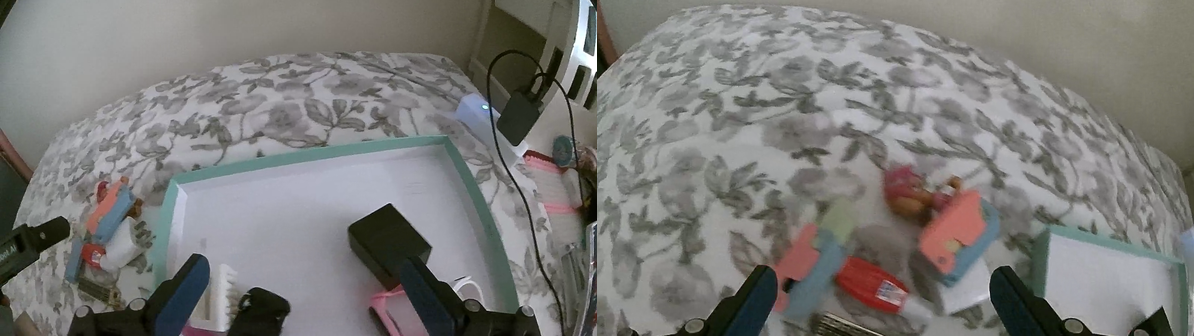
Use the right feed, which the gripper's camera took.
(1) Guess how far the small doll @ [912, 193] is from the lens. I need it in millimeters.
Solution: Roughly 210 millimeters
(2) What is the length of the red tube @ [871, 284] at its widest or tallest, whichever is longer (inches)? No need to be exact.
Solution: Roughly 2 inches
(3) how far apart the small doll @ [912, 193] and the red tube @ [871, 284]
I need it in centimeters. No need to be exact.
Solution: Roughly 7 centimeters
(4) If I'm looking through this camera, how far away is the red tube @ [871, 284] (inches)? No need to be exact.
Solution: Roughly 7 inches
